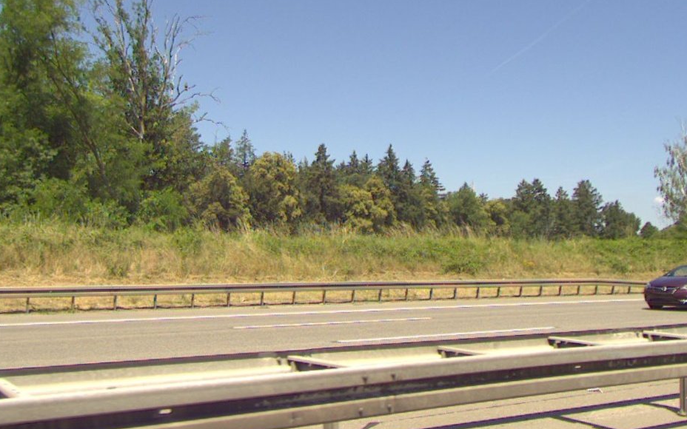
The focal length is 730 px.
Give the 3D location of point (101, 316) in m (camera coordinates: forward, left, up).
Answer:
(17.86, 6.16, -2.48)

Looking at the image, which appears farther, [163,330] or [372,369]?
[163,330]

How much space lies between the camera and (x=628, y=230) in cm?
4779

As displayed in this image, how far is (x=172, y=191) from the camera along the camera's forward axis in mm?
41256

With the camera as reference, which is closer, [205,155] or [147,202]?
[147,202]

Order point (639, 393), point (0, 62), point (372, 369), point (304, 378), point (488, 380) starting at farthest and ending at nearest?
point (0, 62)
point (639, 393)
point (488, 380)
point (372, 369)
point (304, 378)

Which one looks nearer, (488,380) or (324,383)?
(324,383)

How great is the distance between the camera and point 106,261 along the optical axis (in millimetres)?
24771

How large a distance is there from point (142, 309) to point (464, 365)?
16760mm

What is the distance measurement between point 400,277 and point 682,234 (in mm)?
30543

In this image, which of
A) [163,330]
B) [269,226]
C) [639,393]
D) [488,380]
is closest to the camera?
[488,380]

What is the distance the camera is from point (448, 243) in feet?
120

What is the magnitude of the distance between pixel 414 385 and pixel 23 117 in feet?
124

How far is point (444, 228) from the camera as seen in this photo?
38923 mm

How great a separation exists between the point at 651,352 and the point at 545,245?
3626 centimetres

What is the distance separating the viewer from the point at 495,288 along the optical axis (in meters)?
32.7

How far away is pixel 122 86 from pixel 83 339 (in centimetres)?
3595

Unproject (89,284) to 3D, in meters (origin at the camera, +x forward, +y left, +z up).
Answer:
(21.29, 7.72, -2.04)

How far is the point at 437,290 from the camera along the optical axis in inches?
1219

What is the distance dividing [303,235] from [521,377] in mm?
26842

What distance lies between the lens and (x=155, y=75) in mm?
45730

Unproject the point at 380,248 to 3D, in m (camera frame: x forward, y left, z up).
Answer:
(33.63, -1.61, -1.48)

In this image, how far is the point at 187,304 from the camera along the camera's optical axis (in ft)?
74.4
